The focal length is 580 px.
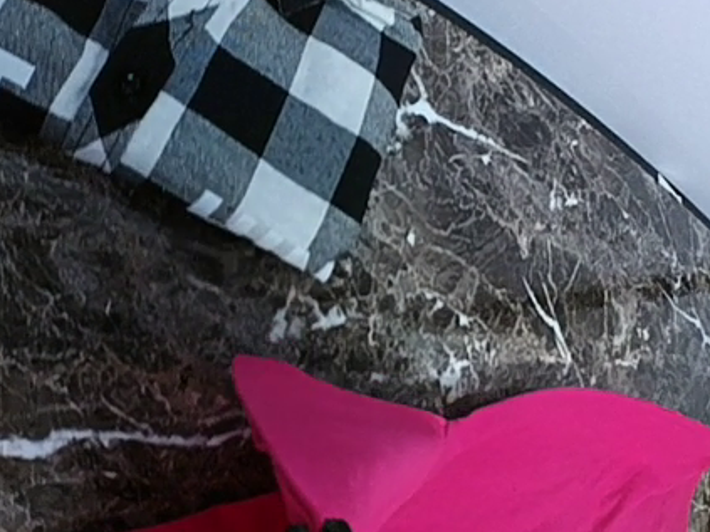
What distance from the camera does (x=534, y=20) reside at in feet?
1.362

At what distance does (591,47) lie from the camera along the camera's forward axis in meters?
0.433

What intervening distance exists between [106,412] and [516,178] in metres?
0.304

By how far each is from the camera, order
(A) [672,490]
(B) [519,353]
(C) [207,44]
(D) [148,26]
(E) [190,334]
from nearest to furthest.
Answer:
1. (D) [148,26]
2. (C) [207,44]
3. (E) [190,334]
4. (B) [519,353]
5. (A) [672,490]

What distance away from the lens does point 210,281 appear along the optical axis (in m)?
0.249

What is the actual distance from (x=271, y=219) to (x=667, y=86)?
416 mm

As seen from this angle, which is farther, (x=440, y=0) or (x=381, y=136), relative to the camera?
(x=440, y=0)

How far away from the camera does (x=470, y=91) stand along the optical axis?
14.95 inches

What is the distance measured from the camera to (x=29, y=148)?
207 mm

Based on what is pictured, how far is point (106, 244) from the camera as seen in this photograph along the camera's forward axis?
0.223 m

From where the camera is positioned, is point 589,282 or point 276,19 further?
point 589,282

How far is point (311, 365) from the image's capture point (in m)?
0.273

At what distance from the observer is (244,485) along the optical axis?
0.244 m

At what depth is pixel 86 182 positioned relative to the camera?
0.221m

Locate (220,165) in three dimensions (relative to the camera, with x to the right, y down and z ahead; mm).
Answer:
(-54, -40, 224)

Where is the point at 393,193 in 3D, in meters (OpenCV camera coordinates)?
(0.022, -0.040, 0.321)

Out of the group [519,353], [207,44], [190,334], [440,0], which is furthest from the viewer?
[440,0]

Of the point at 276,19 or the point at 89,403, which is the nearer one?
the point at 89,403

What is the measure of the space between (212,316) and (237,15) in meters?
0.132

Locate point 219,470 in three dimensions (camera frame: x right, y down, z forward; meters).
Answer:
(-0.058, 0.091, 0.238)

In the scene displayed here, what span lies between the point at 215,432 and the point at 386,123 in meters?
0.166

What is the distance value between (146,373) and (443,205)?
201 millimetres

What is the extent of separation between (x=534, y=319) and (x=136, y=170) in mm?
279
